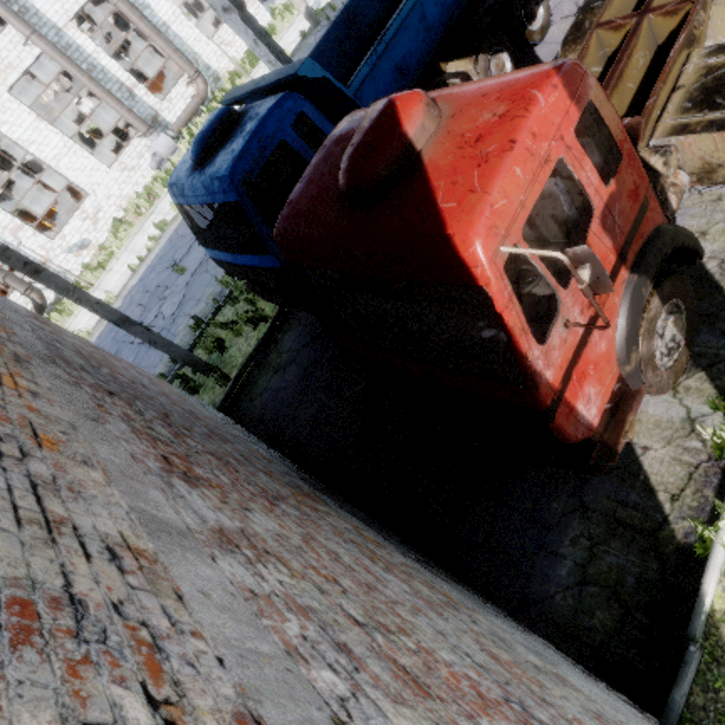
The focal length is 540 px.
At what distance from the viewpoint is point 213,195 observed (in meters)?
7.86

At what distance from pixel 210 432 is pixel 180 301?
10320 millimetres

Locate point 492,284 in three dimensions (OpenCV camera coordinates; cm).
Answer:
(86, -53, 346)

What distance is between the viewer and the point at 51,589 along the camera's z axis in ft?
4.70

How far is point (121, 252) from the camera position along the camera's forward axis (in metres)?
23.5

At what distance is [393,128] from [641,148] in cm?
326

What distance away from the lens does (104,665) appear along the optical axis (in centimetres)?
127

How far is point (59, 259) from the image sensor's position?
86.4 feet

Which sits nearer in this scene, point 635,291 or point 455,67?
point 635,291

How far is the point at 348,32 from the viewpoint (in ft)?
34.7

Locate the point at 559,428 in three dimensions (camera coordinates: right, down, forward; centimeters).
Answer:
(155, 49, 424)

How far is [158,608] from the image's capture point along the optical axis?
1658mm

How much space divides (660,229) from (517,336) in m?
2.07

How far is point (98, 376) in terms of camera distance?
5.95 m

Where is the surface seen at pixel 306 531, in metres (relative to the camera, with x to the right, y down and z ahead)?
(-0.40, 1.19, 4.08)

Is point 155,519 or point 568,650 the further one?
point 568,650

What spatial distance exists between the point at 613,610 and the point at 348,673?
14.0 ft

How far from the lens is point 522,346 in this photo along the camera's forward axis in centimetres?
373

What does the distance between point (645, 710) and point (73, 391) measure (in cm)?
536

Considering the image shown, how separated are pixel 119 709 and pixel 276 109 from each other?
25.0ft

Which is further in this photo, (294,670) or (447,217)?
(447,217)

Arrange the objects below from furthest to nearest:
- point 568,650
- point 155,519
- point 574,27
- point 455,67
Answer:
point 455,67 → point 574,27 → point 568,650 → point 155,519

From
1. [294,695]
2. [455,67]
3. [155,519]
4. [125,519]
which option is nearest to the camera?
[294,695]
